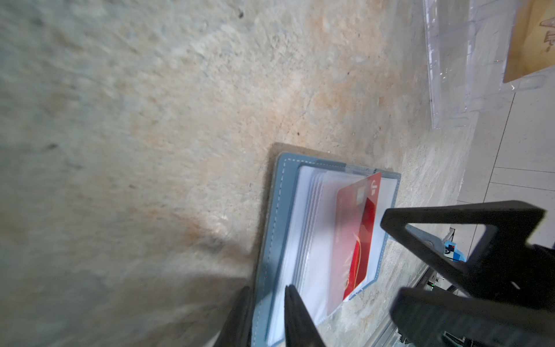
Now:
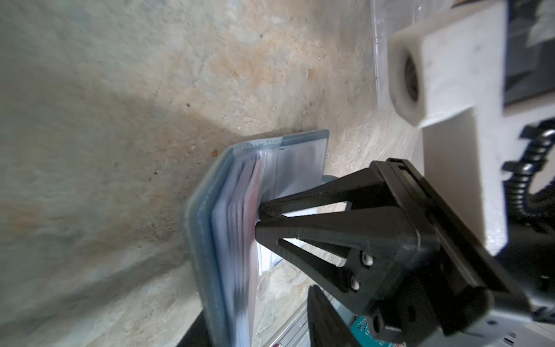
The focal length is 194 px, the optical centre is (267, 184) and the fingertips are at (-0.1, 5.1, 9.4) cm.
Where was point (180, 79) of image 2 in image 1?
[295, 112]
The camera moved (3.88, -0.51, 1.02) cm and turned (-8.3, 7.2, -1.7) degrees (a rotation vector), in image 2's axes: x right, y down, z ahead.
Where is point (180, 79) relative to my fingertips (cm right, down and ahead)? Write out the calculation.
Same point in image 1: (295, 112)
Lens distortion: small
With the camera's turn undone = (295, 112) rotated by (8.3, -7.2, 1.7) degrees = (274, 80)
Disparity in x = 274 - 180 = 94 px
Pixels from centre = 274 - 267 = 7 px
Depth = (focal length * move right - pixels from centre * move ahead) / disparity = (194 * 3.88 - 7 * 1.02) / 94 = (752.72 - 7.14) / 94 = 745.58 / 94 = 7.9 cm
Right of the camera: about -3.6 cm
Down from the camera: about -4.1 cm
From the fingertips = (right, down, depth) - fingertips = (-3.6, -4.1, 7.9) - (-0.1, 5.1, 9.4) = (-3.5, -9.2, -1.5) cm
Between the fingers? no
